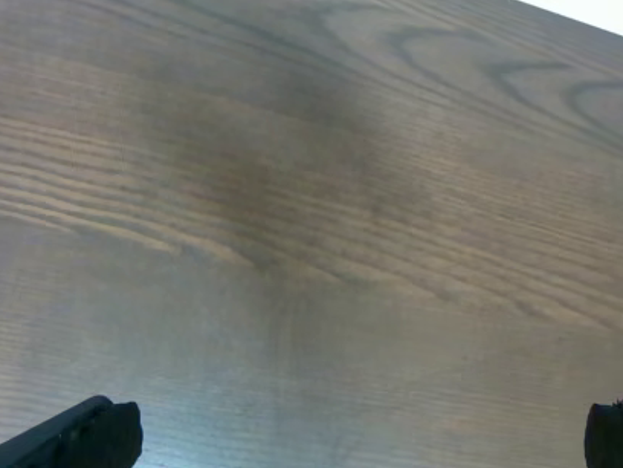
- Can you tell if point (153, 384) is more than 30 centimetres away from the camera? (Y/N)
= Y
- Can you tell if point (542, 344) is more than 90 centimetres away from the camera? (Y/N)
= N
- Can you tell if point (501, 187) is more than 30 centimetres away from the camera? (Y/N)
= Y
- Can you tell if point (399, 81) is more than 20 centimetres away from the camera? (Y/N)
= Y
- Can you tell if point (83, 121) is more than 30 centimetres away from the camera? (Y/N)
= Y
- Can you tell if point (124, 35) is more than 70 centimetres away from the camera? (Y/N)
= N
